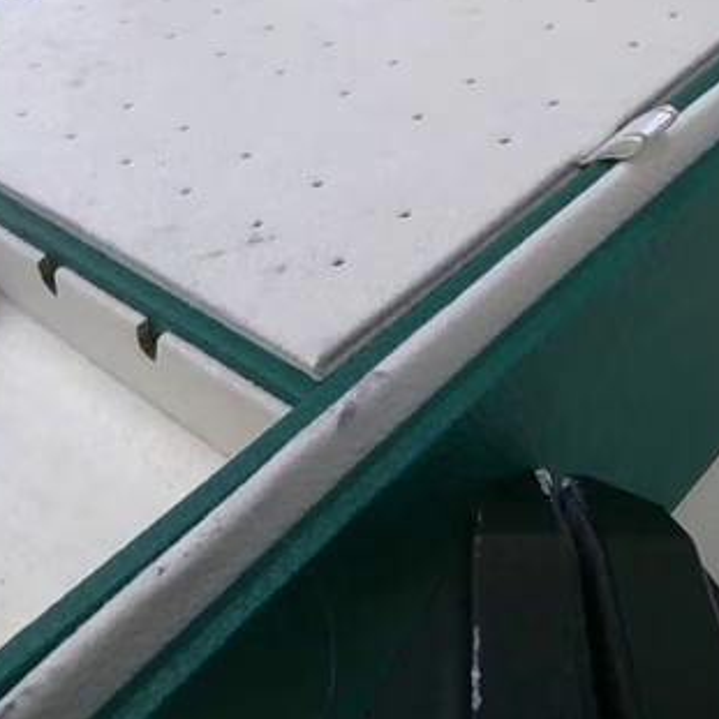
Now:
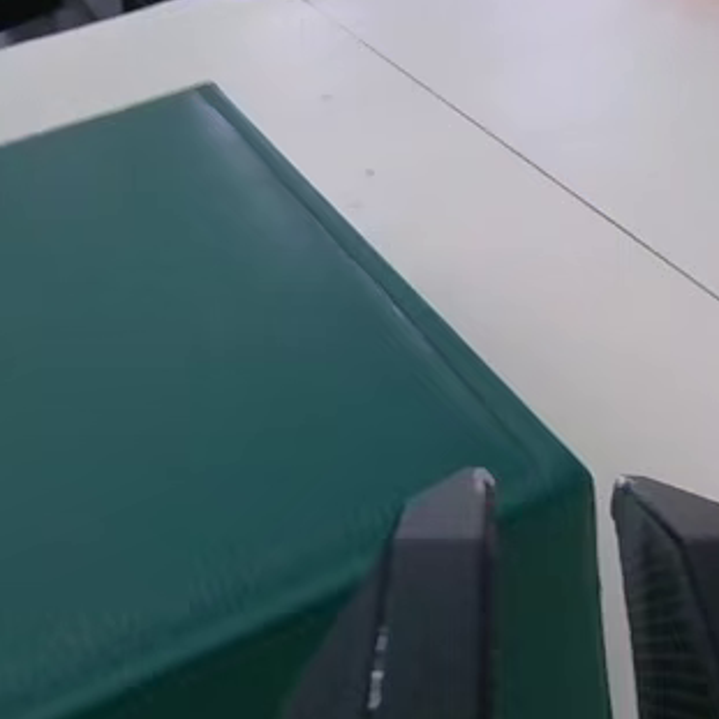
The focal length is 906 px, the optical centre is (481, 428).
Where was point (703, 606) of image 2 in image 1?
on the gripper
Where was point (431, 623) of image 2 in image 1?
on the gripper
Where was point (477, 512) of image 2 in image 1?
on the gripper
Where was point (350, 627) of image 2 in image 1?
on the gripper
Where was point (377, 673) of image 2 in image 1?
on the gripper
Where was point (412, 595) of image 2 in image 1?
on the gripper
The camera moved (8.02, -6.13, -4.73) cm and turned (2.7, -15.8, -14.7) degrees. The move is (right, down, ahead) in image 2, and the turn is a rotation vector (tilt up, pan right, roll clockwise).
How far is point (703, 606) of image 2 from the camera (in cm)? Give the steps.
Same point in image 1: it moves with the camera, so can't triangulate
Depth ~ 6.9 cm
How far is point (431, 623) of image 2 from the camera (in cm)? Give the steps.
Same point in image 1: it moves with the camera, so can't triangulate
Depth ~ 6.8 cm
